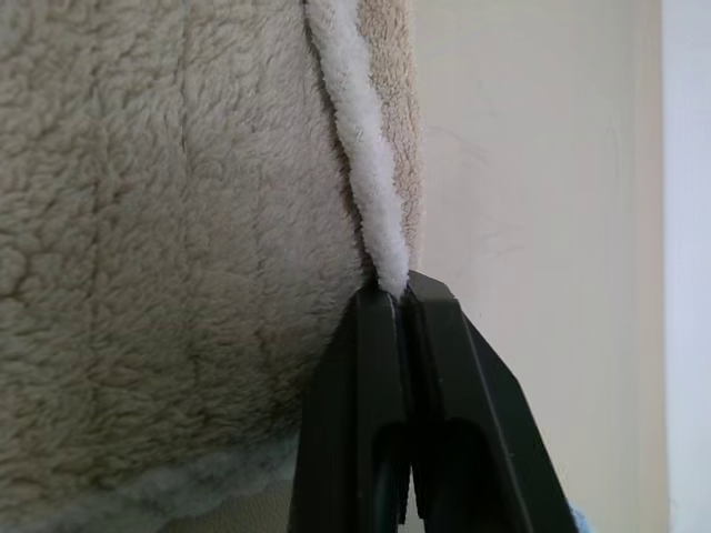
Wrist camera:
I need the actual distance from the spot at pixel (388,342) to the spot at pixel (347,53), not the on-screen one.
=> around 0.055m
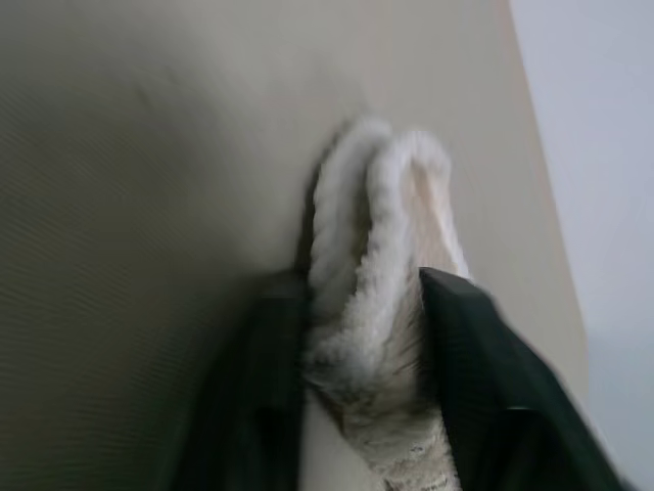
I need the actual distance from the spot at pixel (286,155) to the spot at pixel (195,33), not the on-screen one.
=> around 0.032m
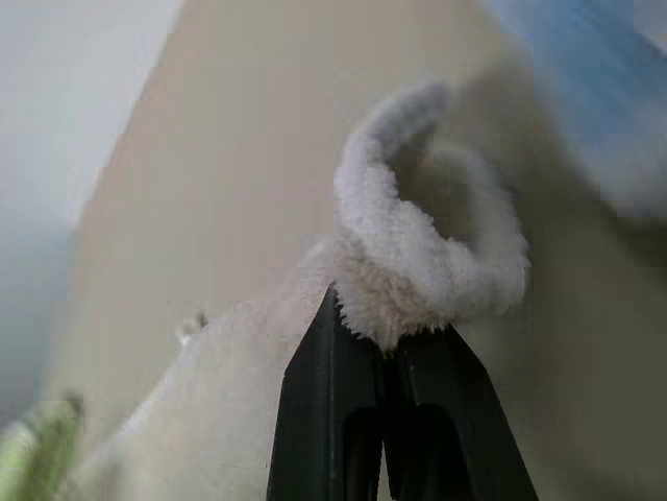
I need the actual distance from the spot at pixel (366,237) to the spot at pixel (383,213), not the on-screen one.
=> around 0.006m
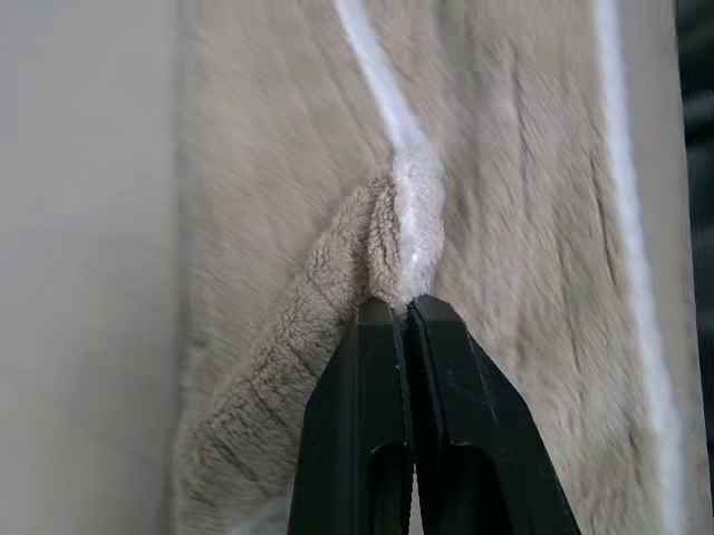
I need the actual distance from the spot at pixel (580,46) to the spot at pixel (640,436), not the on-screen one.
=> around 0.114m
